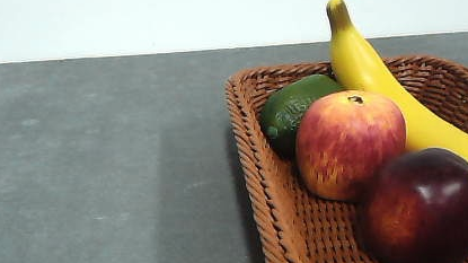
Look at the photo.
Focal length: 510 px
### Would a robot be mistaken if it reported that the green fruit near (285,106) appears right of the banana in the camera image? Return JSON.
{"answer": "yes"}

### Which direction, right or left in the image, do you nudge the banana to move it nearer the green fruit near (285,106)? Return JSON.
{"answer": "left"}

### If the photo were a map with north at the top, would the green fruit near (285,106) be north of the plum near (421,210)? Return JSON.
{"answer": "yes"}

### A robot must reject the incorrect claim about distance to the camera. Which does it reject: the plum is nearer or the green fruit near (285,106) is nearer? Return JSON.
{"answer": "the green fruit is nearer"}

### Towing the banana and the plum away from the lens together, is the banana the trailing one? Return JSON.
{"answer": "no"}

